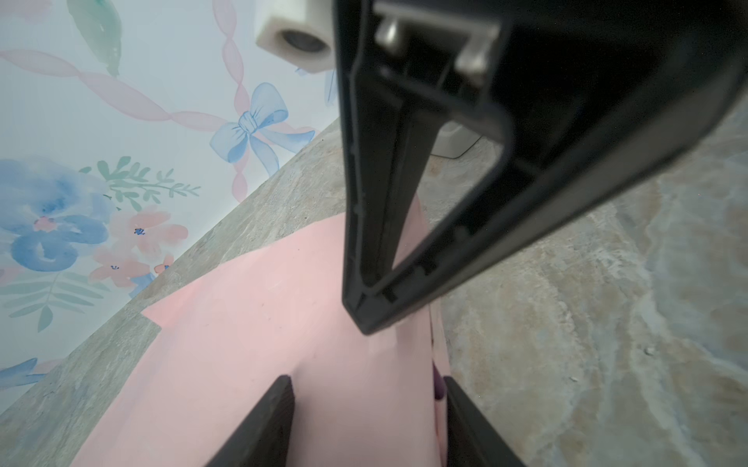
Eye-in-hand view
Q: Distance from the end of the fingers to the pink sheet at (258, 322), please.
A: 2.4 inches away.
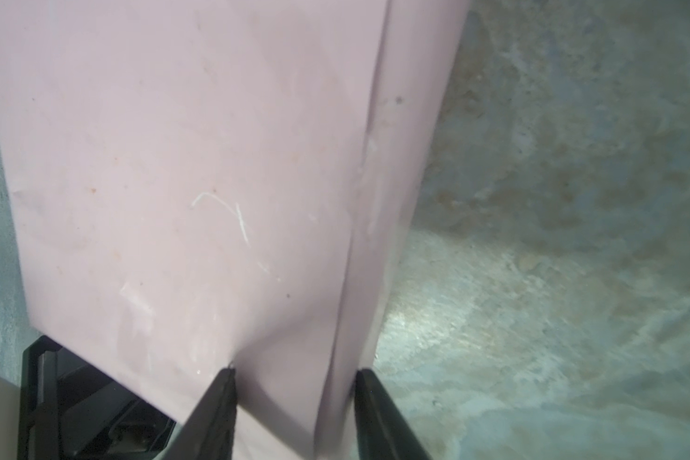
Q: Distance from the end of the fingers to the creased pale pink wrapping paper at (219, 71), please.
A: 3.4 inches away.
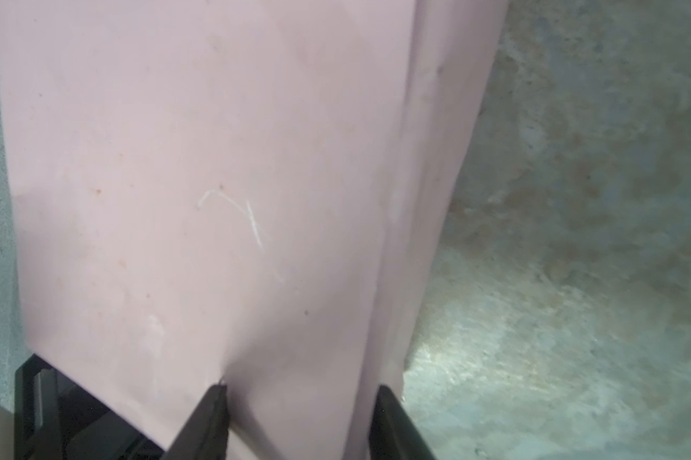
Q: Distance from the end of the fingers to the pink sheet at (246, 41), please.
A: 3.4 inches away.
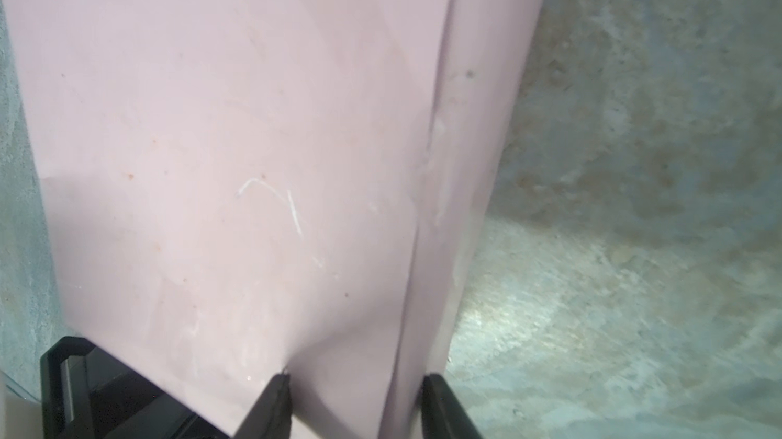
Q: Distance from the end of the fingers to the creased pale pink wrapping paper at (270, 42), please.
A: 3.4 inches away.
